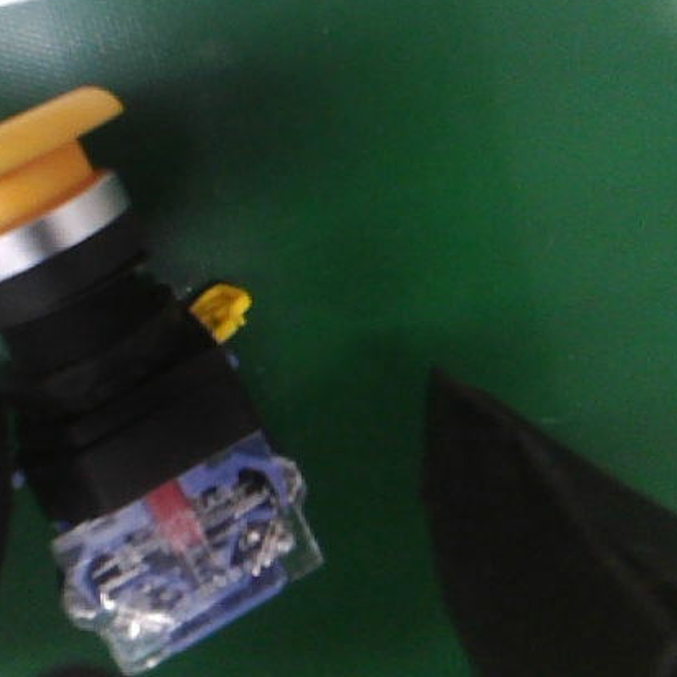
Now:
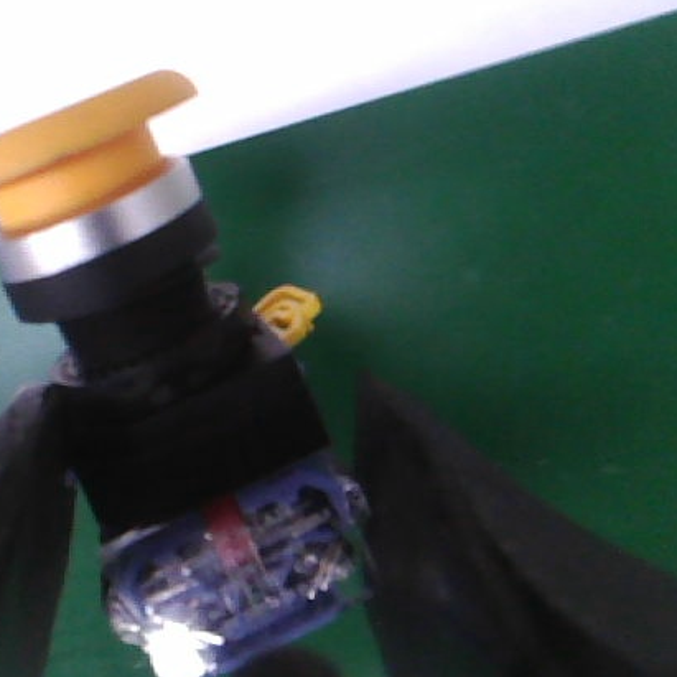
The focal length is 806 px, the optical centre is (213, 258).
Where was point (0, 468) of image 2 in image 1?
on the gripper
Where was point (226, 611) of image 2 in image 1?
moved
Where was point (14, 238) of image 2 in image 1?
moved
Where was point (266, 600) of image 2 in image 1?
moved
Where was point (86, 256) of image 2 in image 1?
moved
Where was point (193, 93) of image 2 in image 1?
moved
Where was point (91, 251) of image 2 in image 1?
moved
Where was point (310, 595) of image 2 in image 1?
moved
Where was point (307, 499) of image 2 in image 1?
moved
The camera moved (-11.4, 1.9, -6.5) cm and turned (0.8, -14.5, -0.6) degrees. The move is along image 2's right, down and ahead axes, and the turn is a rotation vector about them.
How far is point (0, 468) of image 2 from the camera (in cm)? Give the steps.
Same point in image 1: it moves with the camera, so can't triangulate
Depth ≈ 9.3 cm
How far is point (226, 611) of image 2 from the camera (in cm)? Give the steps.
Same point in image 1: it moved, so can't triangulate
Depth ≈ 11.1 cm
